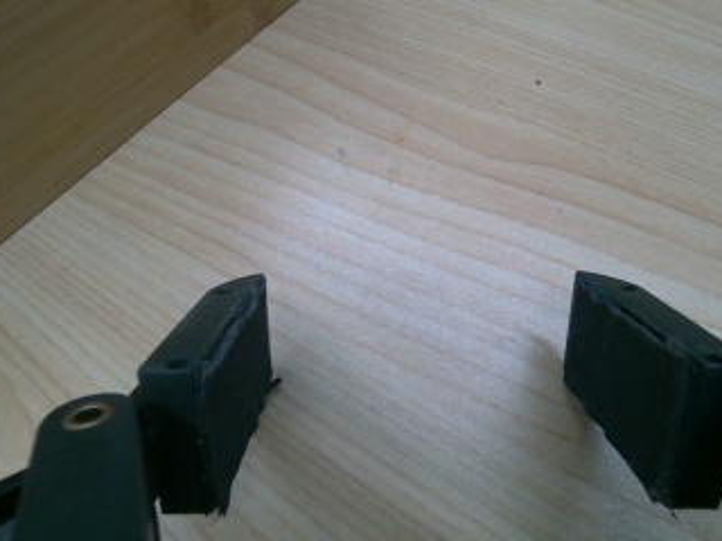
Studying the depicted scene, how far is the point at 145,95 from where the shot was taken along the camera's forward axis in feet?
0.468

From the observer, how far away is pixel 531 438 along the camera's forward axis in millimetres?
98

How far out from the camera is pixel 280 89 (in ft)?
0.505

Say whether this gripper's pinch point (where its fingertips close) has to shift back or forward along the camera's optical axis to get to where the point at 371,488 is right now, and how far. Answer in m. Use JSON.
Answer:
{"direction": "back", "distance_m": 0.017}

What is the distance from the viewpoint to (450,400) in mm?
103

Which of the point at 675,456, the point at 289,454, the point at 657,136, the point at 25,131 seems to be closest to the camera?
the point at 675,456

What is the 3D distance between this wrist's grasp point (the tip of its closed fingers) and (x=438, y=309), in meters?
0.007

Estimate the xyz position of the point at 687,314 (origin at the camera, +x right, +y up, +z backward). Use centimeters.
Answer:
(7.6, -1.0, -11.1)

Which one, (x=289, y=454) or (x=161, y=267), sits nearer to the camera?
(x=289, y=454)

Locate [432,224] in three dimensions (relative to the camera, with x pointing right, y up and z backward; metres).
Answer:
(0.018, 0.012, -0.126)

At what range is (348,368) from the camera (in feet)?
0.351

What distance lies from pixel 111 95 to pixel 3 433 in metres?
0.087

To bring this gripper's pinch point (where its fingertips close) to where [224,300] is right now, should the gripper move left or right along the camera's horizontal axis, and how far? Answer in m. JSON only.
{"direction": "left", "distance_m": 0.034}

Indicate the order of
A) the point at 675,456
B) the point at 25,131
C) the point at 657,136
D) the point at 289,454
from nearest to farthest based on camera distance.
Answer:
the point at 675,456 < the point at 289,454 < the point at 25,131 < the point at 657,136

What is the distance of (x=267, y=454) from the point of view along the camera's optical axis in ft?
0.323

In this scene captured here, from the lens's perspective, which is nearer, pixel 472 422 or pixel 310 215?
pixel 472 422

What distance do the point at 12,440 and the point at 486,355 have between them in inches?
3.93

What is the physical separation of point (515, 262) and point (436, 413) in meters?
0.043

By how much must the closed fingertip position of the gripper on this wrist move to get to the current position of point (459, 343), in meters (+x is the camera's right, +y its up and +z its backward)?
(0.010, -0.010, 0.003)

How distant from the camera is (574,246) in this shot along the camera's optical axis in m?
0.121

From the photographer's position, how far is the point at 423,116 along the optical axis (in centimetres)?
14.6

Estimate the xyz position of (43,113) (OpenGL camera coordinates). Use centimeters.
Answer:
(-7.7, 3.8, -12.1)

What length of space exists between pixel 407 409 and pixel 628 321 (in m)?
0.048

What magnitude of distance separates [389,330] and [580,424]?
0.147 feet

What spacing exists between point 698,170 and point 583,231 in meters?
0.042

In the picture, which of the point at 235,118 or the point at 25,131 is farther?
the point at 235,118

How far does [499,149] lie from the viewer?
0.139m
